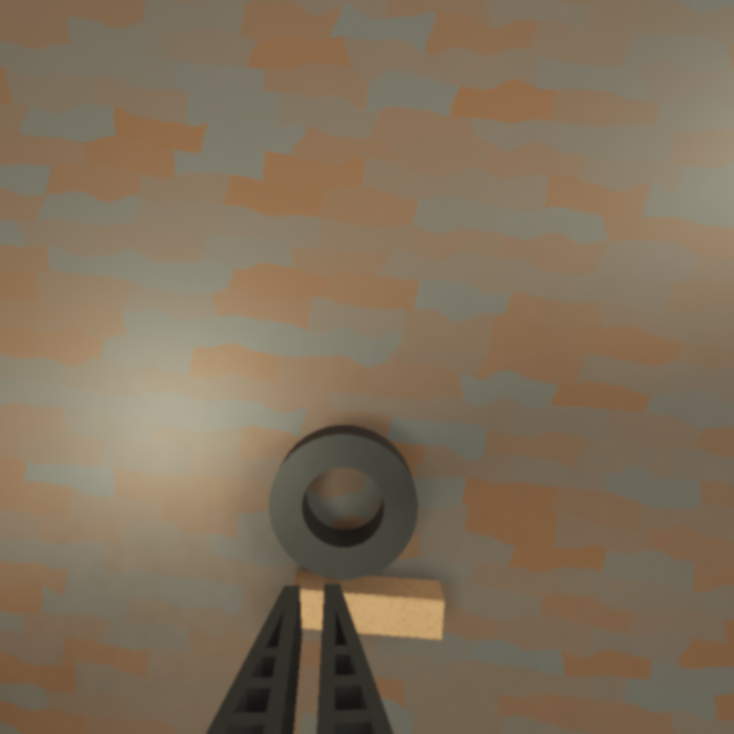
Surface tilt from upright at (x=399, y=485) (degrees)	90
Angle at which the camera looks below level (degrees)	84
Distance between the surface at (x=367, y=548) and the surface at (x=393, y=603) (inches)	1.0
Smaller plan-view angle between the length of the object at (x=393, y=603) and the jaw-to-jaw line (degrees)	5
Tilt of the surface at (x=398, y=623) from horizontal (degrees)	0
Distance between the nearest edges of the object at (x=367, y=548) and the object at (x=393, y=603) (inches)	0.2
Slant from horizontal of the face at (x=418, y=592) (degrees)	88
